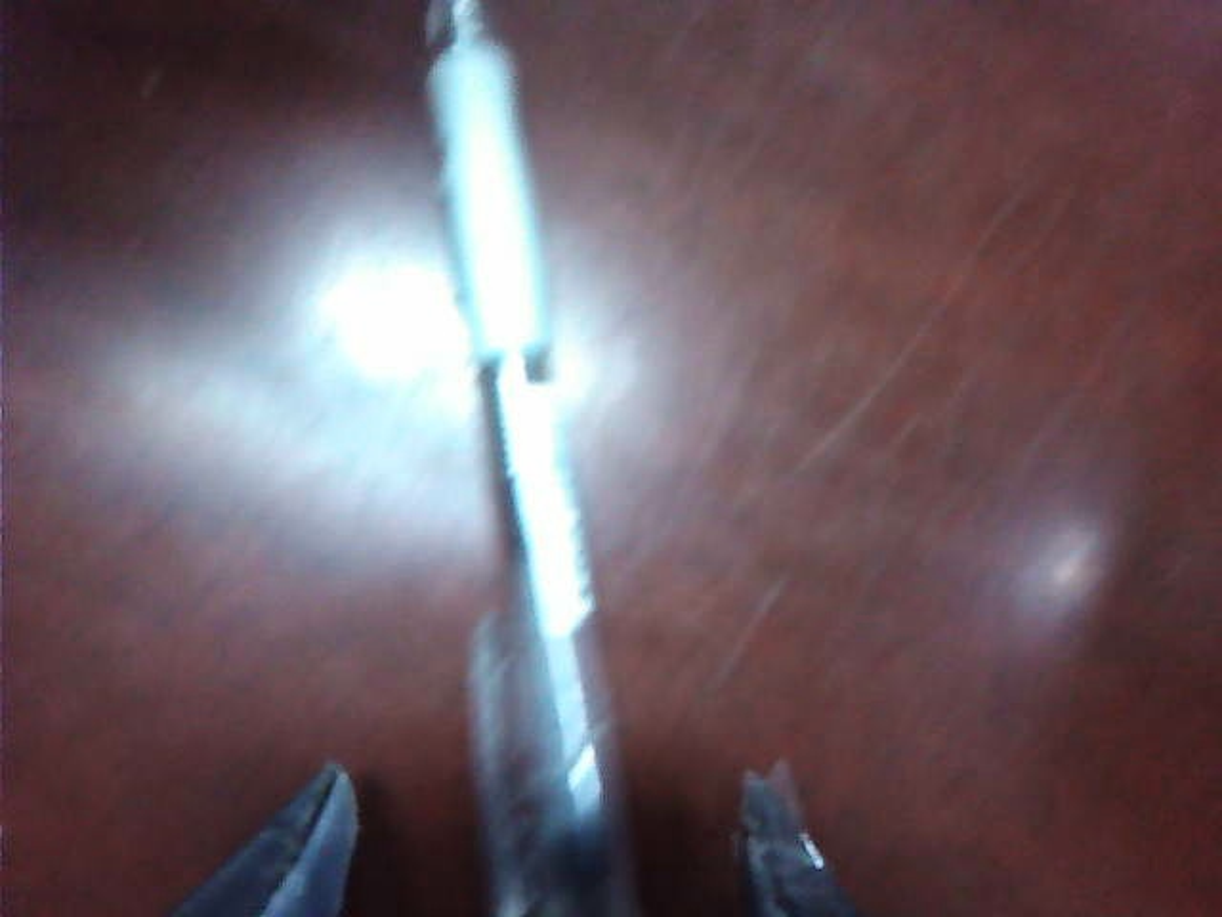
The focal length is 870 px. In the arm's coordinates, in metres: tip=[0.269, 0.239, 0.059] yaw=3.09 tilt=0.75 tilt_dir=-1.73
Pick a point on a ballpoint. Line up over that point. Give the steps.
Ballpoint: pixel (526, 575)
Spot straight below the gripper: (540, 772)
Gap right in the image ≈ -0.003 m
Gap up in the image ≈ 0.024 m
Image right, in the arm's axes = (cos(yaw), sin(yaw)) = (cos(3.09), sin(3.09)) = (-0.999, 0.052)
Image up, in the arm's axes = (-sin(yaw), cos(yaw)) = (-0.052, -0.999)
Move = gap right × image right + gap up × image up = -0.003 × (-0.999, 0.052) + 0.024 × (-0.052, -0.999) = (0.002, -0.024) m
New position = tip + move = (0.269, 0.239) + (0.002, -0.024) = (0.271, 0.215) m
Distance to move = √(0.002² + (-0.024)²) = 0.024 m
Lined up already (within 0.02 m)? 0.024 ≥ 0.02, so no
